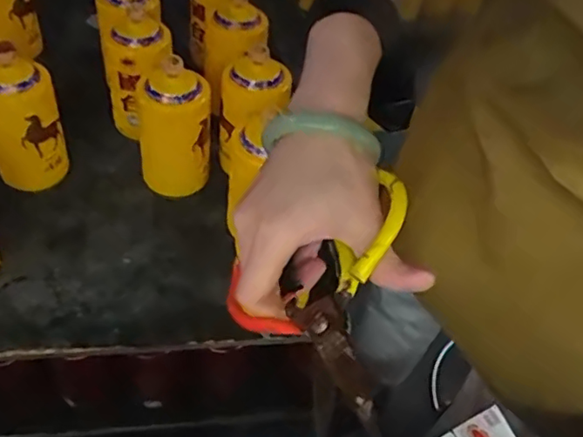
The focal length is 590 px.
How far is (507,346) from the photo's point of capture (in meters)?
0.650

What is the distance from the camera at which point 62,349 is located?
63.5 centimetres

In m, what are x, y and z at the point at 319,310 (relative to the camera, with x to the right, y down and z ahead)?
(0.015, 0.051, 0.324)

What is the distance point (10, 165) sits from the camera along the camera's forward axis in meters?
0.726

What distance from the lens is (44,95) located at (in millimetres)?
709

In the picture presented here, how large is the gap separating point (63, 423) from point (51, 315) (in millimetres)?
189

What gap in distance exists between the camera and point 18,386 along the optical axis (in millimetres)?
722

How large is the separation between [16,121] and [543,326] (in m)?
0.641

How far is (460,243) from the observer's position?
648 mm

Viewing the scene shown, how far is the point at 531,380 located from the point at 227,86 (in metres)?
0.494

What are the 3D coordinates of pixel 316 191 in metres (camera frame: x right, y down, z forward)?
(0.014, -0.015, 0.342)

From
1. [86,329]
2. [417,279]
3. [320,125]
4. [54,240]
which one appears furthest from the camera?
[54,240]

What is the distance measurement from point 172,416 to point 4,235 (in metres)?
0.316

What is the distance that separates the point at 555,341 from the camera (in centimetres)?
63.0

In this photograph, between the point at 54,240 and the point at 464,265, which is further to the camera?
the point at 54,240

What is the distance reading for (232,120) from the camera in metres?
0.749

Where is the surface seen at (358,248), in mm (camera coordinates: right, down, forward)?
(39, 18, 344)

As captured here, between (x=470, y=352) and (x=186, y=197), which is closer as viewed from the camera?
(x=470, y=352)

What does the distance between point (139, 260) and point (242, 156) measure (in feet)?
0.602

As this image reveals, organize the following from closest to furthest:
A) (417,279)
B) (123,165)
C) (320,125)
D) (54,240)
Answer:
(417,279) → (320,125) → (54,240) → (123,165)

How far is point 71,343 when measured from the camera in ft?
2.081

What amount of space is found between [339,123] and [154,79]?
16.63 inches

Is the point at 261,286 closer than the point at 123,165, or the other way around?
the point at 261,286
